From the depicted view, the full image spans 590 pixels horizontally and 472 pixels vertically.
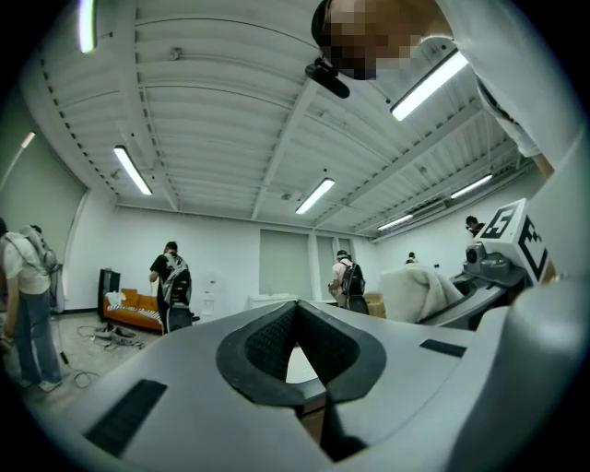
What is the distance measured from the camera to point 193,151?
5.805 ft

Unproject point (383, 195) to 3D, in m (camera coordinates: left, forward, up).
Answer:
(-2.349, 3.267, 1.012)

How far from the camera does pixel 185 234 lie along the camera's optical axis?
9.976ft

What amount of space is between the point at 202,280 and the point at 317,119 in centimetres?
388.3

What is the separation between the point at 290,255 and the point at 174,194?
3540 millimetres

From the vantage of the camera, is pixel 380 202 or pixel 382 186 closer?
pixel 382 186

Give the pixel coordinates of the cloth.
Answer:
(417,290)

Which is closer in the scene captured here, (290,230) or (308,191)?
(308,191)

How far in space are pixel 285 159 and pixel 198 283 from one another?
3304 millimetres

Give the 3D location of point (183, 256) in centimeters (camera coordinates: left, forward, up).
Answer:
(273.0, 286.8, -55.9)

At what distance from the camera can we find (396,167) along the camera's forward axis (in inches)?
84.55

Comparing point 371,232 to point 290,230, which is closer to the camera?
point 290,230

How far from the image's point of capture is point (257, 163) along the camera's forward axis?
2.24 m

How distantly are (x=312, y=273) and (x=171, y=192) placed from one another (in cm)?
437.7

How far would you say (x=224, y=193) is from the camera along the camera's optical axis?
2.93m

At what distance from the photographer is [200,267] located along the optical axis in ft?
9.73

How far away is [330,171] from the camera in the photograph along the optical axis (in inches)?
98.93

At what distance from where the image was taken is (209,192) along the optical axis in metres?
2.83
